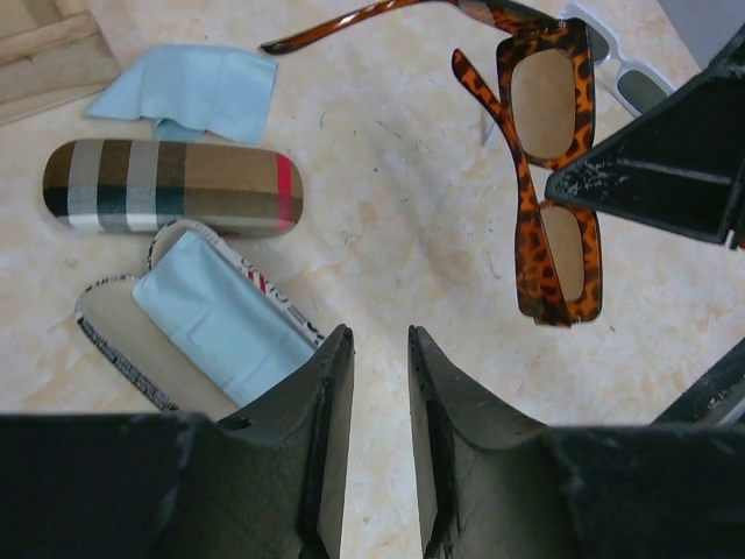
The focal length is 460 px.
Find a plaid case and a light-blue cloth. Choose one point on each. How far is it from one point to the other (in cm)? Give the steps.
Plaid case: pixel (105, 185), depth ≈ 27.5 cm
Light-blue cloth: pixel (194, 87), depth ≈ 33.1 cm
Gap across the image ≈ 8.9 cm
Depth gap = 33.1 - 27.5 = 5.6 cm
Straight-line distance = √(gap across the image² + depth gap²) = √(8.9² + 5.6²) = 10.5 cm
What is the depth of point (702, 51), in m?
0.497
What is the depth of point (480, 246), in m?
0.379
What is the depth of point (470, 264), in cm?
37.4
